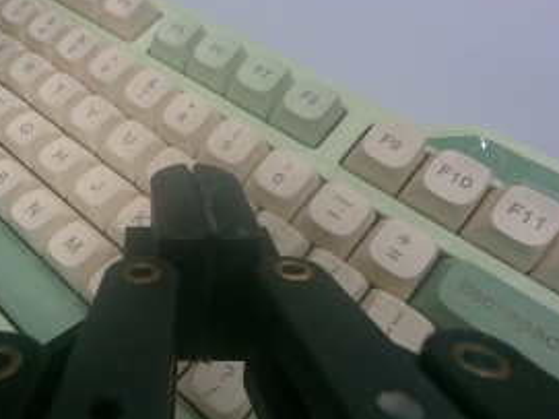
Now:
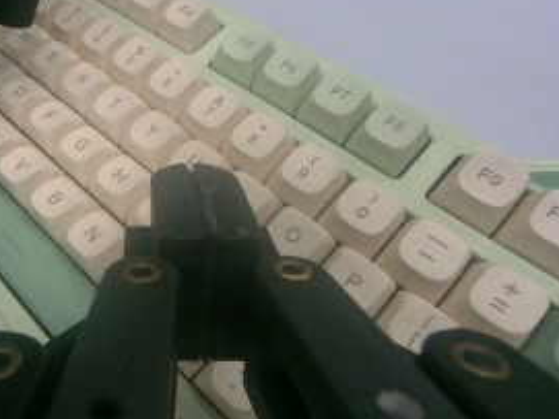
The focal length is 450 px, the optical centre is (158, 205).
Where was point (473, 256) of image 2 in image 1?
[378, 214]
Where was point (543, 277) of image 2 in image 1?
[437, 230]
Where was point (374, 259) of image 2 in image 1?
[291, 221]
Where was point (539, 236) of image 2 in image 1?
[431, 192]
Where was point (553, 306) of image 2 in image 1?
[443, 253]
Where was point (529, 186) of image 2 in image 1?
[427, 149]
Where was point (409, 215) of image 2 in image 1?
[322, 180]
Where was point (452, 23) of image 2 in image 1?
[384, 7]
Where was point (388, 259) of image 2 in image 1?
[301, 219]
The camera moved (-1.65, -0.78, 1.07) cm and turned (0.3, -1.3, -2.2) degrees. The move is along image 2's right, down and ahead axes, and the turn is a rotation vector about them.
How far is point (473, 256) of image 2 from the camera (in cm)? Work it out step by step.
In image 1: (378, 214)
Lens distortion: small
Corrected for the turn = (378, 214) rotated by (-0.3, 1.3, 2.2) degrees = (390, 225)
Parallax in x = 390 − 473 = -83 px
Pixels from centre = 390 − 158 = 232 px
Depth = (focal length × move right − pixels from centre × move ahead) ÷ parallax = (450 × (-1.65) − 232 × 1.07) ÷ (-83) = (-742.5 − 248.24) ÷ (-83) = -990.74 ÷ (-83) = 11.9 cm
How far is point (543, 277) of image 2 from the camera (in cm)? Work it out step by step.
In image 1: (437, 230)
Lens distortion: small
Corrected for the turn = (437, 230) rotated by (-0.3, 1.3, 2.2) degrees = (450, 244)
Parallax in x = 450 − 543 = -93 px
Pixels from centre = 450 − 158 = 292 px
Depth = (focal length × move right − pixels from centre × move ahead) ÷ parallax = (450 × (-1.65) − 292 × 1.07) ÷ (-93) = (-742.5 − 312.44) ÷ (-93) = -1054.94 ÷ (-93) = 11.3 cm
